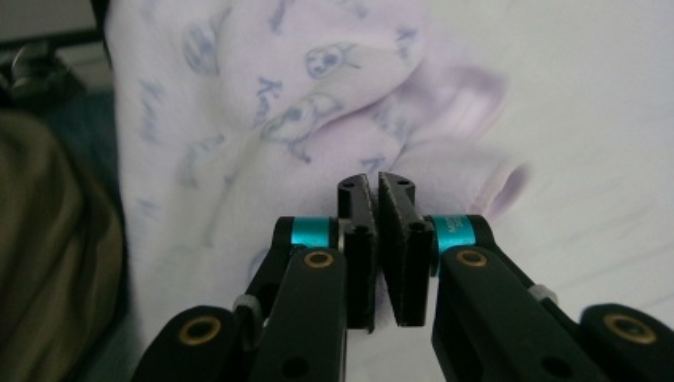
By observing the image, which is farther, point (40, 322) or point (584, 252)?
point (40, 322)

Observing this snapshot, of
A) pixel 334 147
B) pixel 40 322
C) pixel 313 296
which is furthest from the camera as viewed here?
pixel 40 322

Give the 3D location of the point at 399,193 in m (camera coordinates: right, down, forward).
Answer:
(0.018, 0.000, 0.096)

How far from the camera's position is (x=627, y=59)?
23.8 cm

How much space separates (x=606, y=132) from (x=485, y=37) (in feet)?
0.348

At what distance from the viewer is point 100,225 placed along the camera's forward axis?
0.910 feet

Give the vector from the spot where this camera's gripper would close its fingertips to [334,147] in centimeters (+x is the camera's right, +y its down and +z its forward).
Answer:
(-0.9, -2.7, 3.0)

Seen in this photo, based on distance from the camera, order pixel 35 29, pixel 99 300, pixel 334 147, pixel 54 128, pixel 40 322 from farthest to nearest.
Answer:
1. pixel 35 29
2. pixel 54 128
3. pixel 99 300
4. pixel 40 322
5. pixel 334 147

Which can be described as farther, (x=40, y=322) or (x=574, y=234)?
(x=40, y=322)

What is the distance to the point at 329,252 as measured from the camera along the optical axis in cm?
7.4

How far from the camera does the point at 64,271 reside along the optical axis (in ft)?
0.774

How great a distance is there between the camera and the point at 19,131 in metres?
0.286

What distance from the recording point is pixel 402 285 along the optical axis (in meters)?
0.083

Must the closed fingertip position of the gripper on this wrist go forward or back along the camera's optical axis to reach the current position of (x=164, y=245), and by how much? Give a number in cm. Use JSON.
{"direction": "forward", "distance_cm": 5.6}

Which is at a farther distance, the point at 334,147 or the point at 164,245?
the point at 164,245

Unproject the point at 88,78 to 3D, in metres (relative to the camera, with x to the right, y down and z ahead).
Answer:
(-0.828, -0.378, 1.145)

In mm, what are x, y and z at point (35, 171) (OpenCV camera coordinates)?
(-221, -15, 252)

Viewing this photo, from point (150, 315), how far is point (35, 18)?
1614 mm

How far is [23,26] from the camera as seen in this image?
121.2cm

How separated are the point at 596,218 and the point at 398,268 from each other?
0.146m

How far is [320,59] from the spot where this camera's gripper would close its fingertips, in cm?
7.5

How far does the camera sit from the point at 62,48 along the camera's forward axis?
3.903ft

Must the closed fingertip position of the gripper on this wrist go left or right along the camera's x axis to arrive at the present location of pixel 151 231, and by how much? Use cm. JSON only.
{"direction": "left", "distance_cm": 10.0}

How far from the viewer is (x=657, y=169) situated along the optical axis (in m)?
0.189

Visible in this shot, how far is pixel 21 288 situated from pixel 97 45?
132.6 centimetres

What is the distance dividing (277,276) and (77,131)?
1.137 feet

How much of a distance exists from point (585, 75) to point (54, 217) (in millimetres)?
381
